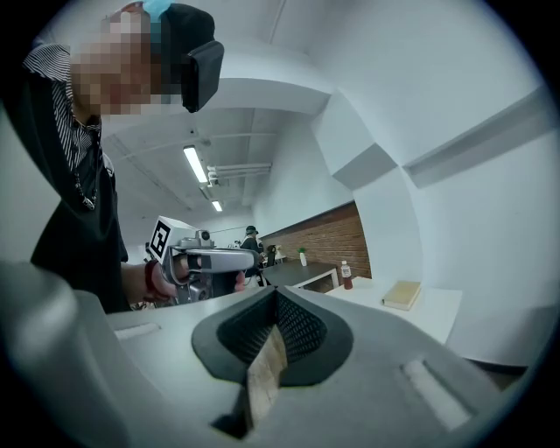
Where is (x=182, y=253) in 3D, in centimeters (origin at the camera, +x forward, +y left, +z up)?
(17.1, 14.8, -4.5)

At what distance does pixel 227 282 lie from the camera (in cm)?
19.1

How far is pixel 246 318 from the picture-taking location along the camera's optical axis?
0.214ft

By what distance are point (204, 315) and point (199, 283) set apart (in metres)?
0.171

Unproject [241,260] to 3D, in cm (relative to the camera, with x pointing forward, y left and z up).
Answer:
(16.3, 5.1, -4.7)

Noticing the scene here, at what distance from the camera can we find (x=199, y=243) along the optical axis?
196 mm

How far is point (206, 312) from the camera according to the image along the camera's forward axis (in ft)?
0.181

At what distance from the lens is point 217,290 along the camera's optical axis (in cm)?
19.0

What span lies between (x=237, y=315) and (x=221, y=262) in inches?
4.42

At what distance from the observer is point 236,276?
19.2 cm

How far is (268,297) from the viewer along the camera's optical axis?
89mm

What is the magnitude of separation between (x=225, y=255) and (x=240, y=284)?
0.069 m

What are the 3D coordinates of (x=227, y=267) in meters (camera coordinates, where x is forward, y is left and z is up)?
(0.159, 0.068, -0.056)

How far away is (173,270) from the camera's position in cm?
16.7

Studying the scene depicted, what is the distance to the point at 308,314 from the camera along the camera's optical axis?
0.223ft
